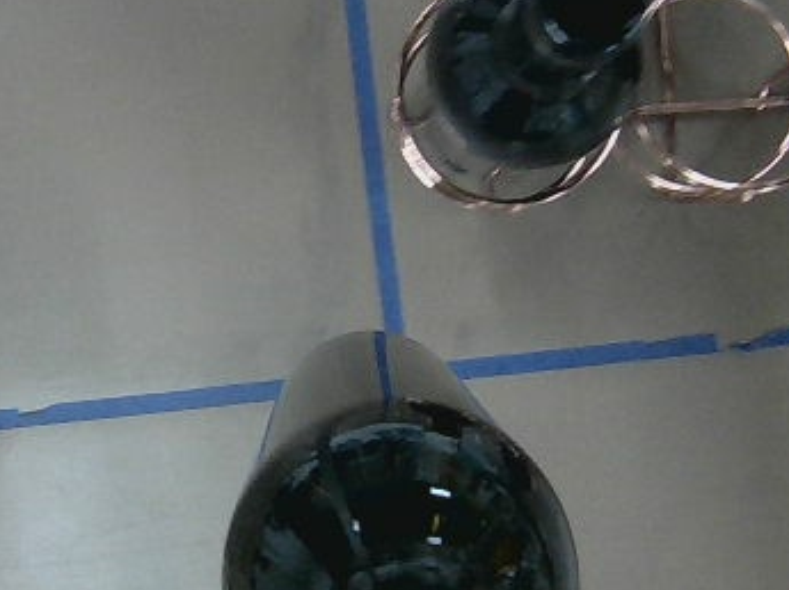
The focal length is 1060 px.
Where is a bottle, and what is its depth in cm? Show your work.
Location: (501, 85)
Edges: (429, 39), (627, 94)
Size in the image = √((627 − 429)² + (94 − 39)²) = 205 px
Real size ≈ 6.7 cm
Depth = focal length × real size / size in the image = 1060 × 6.7 / 205 = 34.6 cm
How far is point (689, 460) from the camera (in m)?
0.52
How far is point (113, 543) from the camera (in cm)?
52.9
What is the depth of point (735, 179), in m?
0.50
